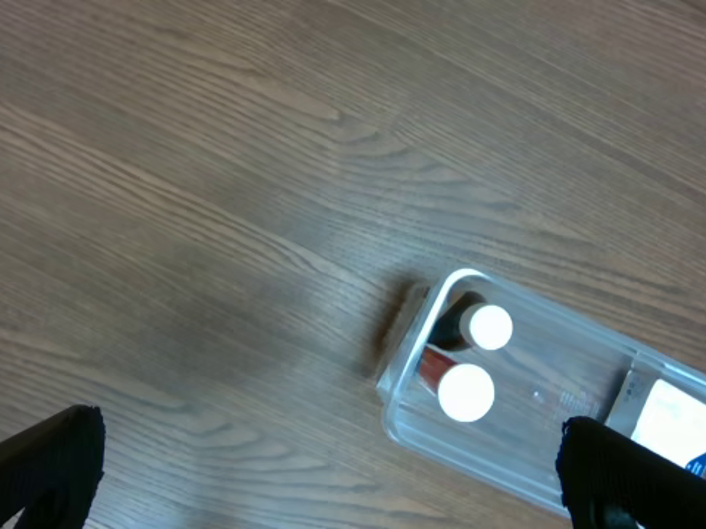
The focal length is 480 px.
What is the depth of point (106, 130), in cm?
39.7
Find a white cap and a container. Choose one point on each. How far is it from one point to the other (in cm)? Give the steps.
White cap: at (466, 387), depth ≈ 28.3 cm
Container: at (571, 369), depth ≈ 44.0 cm
Gap across the image ≈ 14.4 cm
Depth gap = 44.0 - 28.3 = 15.7 cm
Straight-line distance = √(gap across the image² + depth gap²) = √(14.4² + 15.7²) = 21.3 cm
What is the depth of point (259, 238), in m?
0.410
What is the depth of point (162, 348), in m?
0.399
